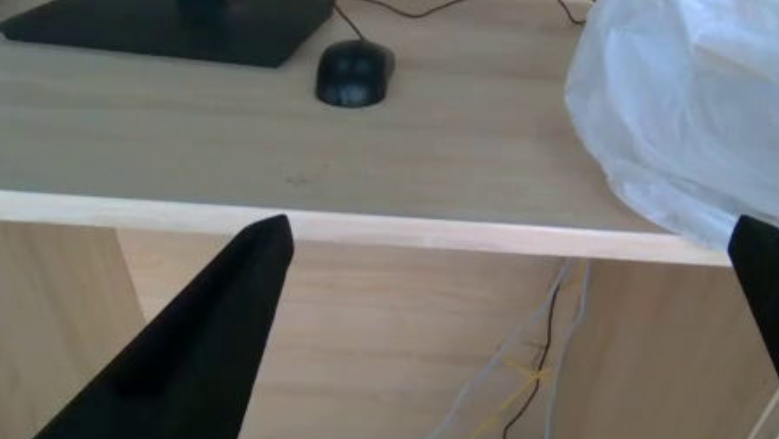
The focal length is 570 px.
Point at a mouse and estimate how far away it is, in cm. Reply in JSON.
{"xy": [353, 72], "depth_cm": 39.2}
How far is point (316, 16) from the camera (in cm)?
52.3
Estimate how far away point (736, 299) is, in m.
0.462
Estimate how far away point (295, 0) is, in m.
0.553
